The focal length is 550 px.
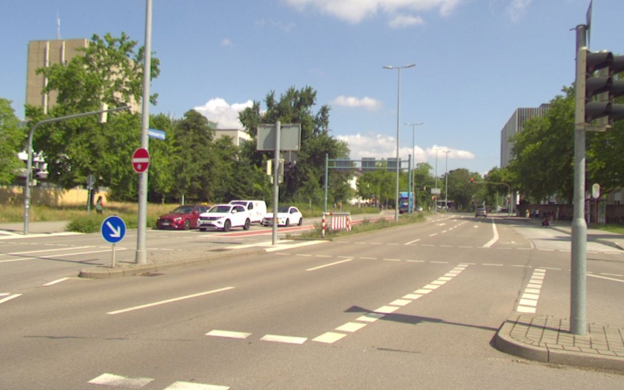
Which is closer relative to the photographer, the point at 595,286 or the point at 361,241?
the point at 595,286

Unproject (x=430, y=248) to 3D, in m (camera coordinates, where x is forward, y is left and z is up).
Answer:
(19.80, -4.30, -1.86)

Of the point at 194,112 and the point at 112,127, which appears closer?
the point at 112,127

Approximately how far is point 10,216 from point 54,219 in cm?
285

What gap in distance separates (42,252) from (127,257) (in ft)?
11.5

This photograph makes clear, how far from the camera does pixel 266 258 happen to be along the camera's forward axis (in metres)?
15.3

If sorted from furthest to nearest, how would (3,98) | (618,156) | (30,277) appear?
1. (618,156)
2. (3,98)
3. (30,277)

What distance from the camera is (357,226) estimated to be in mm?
29187

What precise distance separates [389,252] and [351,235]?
24.6 feet

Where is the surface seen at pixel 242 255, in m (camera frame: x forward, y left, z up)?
(15.86, 2.01, -1.71)

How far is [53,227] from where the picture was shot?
3035 cm

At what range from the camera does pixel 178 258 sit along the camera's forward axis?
13576 millimetres

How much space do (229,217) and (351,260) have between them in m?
17.1

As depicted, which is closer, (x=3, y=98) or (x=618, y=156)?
(x=3, y=98)

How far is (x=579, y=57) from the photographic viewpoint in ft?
20.2

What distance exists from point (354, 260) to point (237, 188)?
58.7 metres

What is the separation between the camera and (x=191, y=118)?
2385 inches

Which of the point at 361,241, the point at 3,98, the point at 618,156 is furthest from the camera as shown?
the point at 618,156

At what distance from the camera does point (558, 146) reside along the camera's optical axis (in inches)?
2450

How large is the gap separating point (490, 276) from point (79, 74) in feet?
121

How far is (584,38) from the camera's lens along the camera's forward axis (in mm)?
6183

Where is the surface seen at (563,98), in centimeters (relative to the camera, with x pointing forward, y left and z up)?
(7374, -3406, 1273)

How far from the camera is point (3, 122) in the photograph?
2797 cm
